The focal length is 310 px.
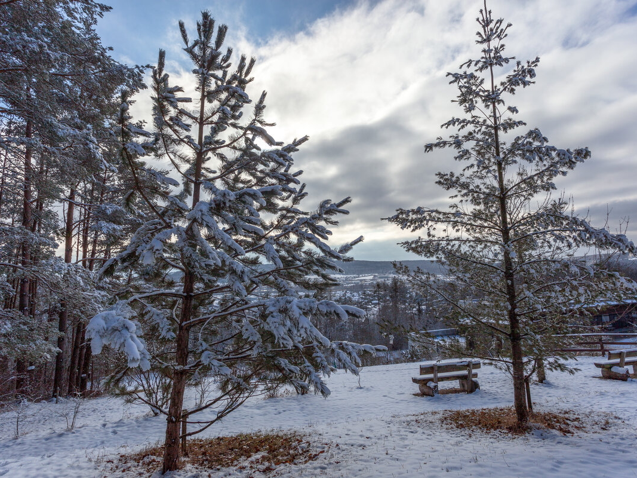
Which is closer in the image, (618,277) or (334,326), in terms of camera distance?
(618,277)

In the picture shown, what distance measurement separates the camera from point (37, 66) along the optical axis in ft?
20.1

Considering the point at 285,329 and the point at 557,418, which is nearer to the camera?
the point at 285,329

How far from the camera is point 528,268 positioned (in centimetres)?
610

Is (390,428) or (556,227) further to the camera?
(390,428)

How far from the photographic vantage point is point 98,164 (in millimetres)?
7531

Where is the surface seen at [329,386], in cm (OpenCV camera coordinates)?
(45, 660, 1410)

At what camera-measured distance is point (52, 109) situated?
6.88 m

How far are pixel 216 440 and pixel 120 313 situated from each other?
6049 millimetres

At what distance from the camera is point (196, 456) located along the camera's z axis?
595 cm

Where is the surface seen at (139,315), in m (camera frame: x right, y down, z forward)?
(-2.76, 1.18, 4.77)

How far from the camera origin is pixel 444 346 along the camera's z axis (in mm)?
6407

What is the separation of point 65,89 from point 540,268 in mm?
10723

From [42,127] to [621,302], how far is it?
11943 millimetres

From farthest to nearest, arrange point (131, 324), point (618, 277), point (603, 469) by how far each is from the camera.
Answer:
point (618, 277)
point (603, 469)
point (131, 324)

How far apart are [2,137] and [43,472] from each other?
6.86m

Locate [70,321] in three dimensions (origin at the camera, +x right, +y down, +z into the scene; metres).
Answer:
(-11.11, 3.68, 13.83)

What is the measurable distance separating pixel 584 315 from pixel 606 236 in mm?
2009

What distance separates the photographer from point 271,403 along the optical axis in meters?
11.7

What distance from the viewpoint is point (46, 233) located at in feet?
37.2

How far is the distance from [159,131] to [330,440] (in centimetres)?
688

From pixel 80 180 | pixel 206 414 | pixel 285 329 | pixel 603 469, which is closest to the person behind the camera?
pixel 285 329

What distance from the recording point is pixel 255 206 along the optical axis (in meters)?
5.67
